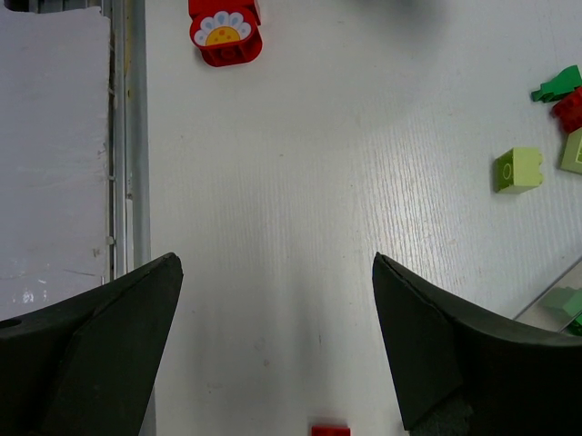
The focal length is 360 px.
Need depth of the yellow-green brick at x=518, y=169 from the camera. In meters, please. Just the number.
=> 0.280
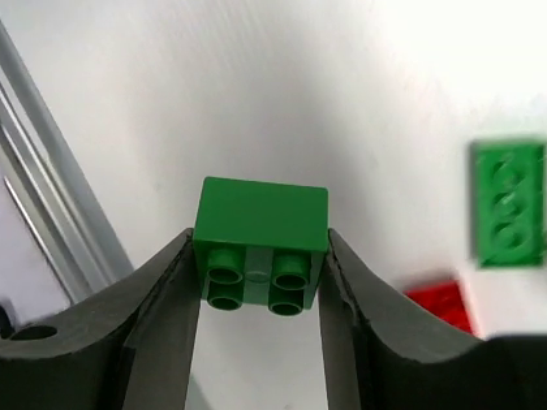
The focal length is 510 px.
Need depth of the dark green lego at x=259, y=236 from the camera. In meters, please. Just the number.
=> 0.117
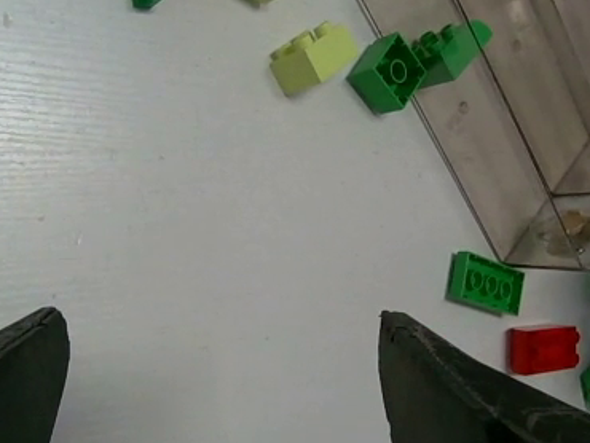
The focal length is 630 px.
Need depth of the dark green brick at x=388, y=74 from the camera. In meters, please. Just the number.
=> 0.366
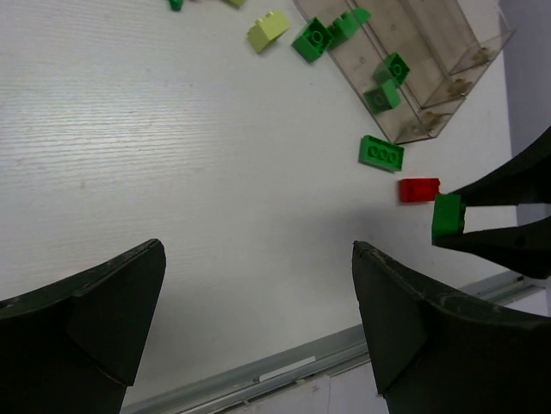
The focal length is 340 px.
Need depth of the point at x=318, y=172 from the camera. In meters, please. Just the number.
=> 0.398
